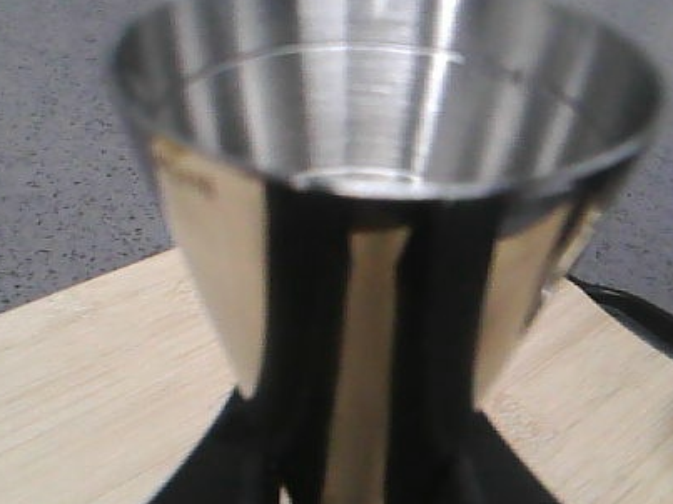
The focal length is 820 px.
Do you think point column 298, row 52 or point column 132, row 326 is closer to the camera? Tell me briefly.
=> Point column 298, row 52.
If I'm looking through this camera, how far away is point column 408, row 446? Tell me briefly.
=> Point column 408, row 446 sits about 8 centimetres away.
How do point column 157, row 15 and point column 107, row 102 compare, which is closer to the camera? Tell me briefly.
=> Pretty sure it's point column 157, row 15.
does point column 321, row 85 sit closer to the lens than point column 86, row 32 does
=> Yep.
